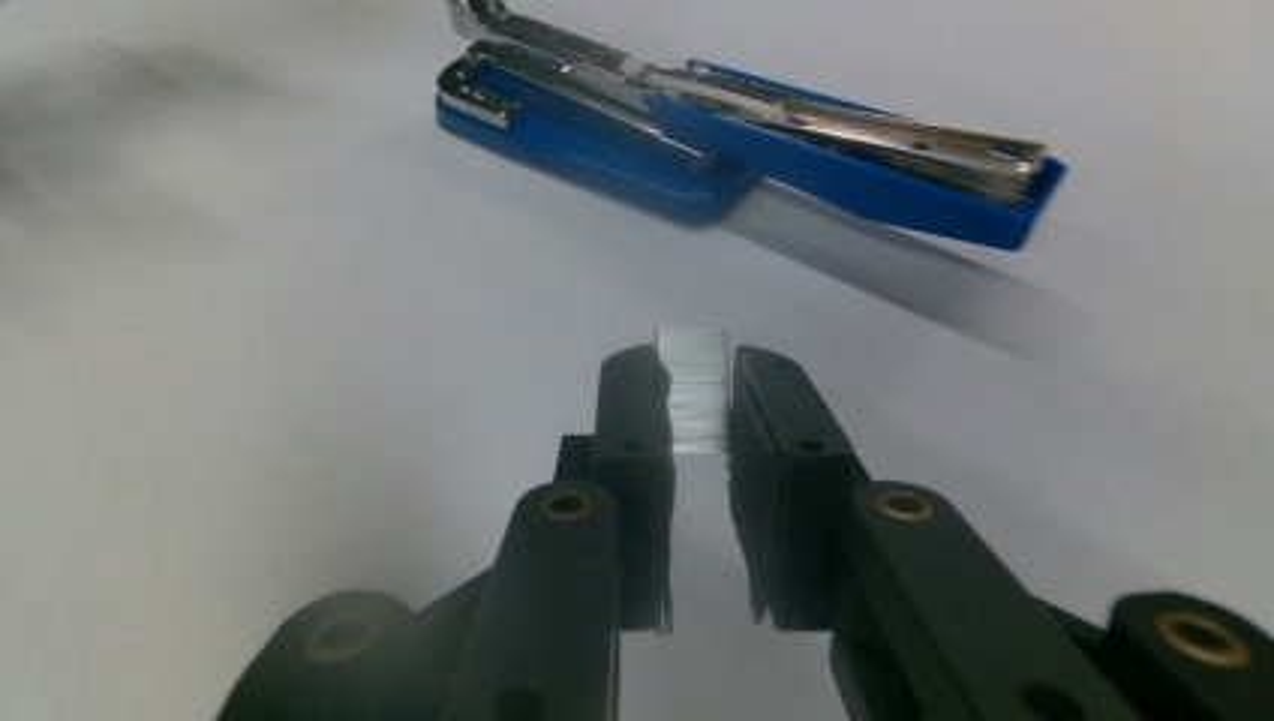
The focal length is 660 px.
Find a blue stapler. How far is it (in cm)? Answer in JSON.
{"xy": [665, 136], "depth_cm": 20.4}
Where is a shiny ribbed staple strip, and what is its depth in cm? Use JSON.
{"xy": [692, 346], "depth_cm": 10.4}
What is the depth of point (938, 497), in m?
0.071
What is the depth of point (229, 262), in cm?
22.6
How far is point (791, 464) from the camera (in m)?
0.073
